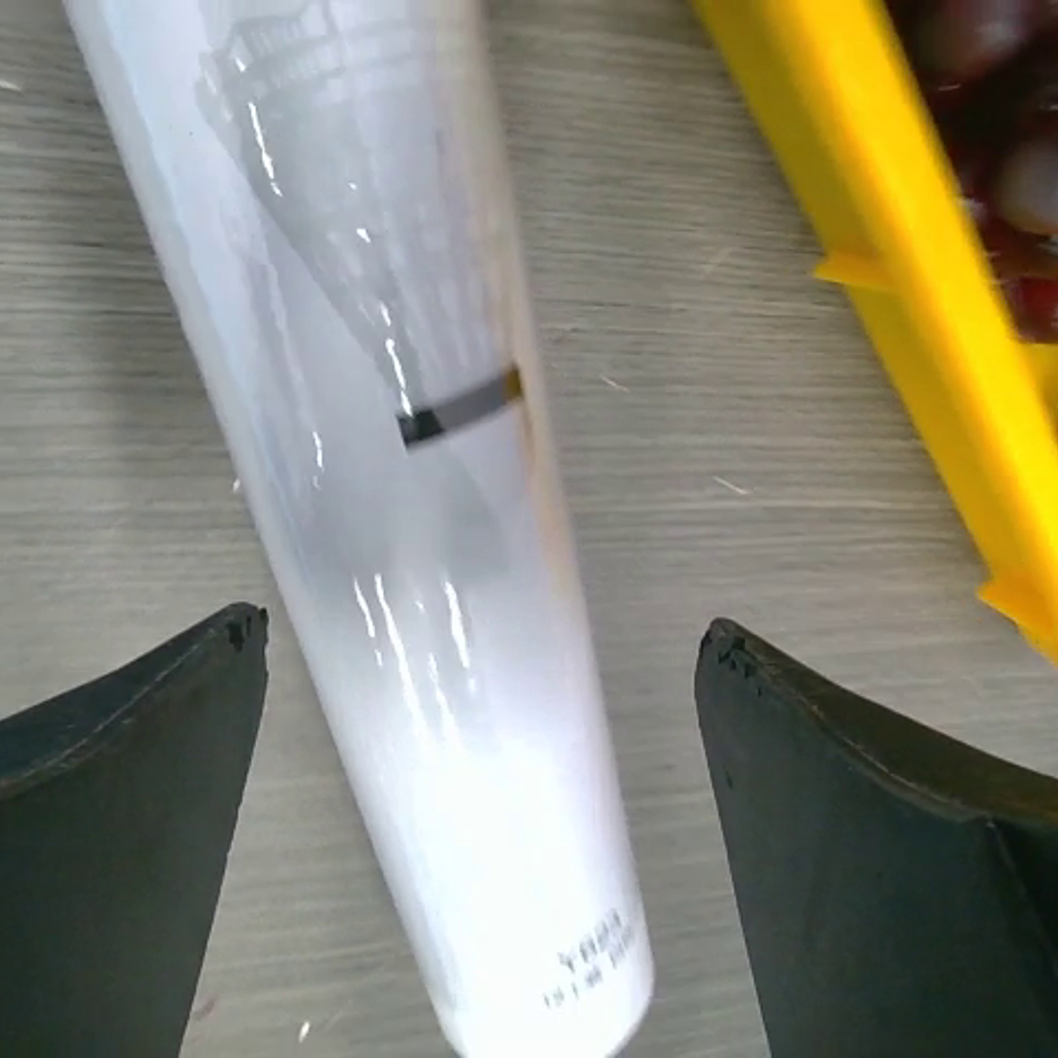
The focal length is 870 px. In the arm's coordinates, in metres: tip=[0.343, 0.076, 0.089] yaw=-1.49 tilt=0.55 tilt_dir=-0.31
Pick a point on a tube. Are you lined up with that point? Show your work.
Tube: pixel (309, 144)
Where the gripper would land: (461, 598)
Offset right in the picture ≈ -0.023 m
Offset up in the picture ≈ 0.078 m
Picture right, in the arm's axes = (cos(yaw), sin(yaw)) = (cos(-1.49), sin(-1.49)) = (0.081, -0.997)
Picture up, in the arm's axes = (-sin(yaw), cos(yaw)) = (0.997, 0.081)
Move = offset right × picture right + offset up × picture up = -0.023 × (0.081, -0.997) + 0.078 × (0.997, 0.081) = (0.076, 0.029) m
Target = tip + move = (0.343, 0.076) + (0.076, 0.029) = (0.419, 0.105) m
Distance to move = √(0.076² + 0.029²) = 0.081 m
Lined up (within 0.02 m)? 0.081 ≥ 0.02, so no
